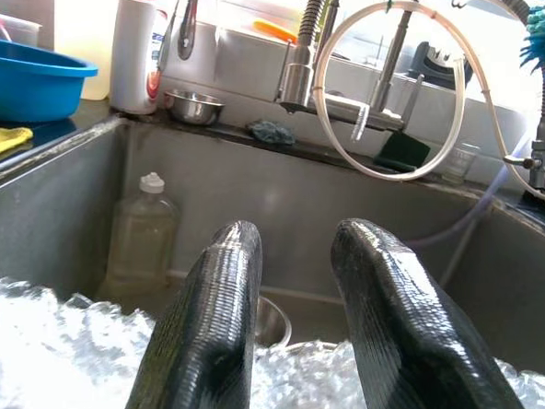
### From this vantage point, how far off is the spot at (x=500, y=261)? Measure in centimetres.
Its depth is about 50.0 centimetres.

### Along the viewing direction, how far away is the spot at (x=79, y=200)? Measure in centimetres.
Depth: 36.4 centimetres.

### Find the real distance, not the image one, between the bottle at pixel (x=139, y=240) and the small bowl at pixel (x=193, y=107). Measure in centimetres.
Best guess: 19.0 centimetres.

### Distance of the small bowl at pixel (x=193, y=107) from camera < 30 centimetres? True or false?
False.

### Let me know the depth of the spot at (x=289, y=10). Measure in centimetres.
55.7 centimetres, roughly.

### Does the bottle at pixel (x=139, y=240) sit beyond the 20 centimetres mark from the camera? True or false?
True.

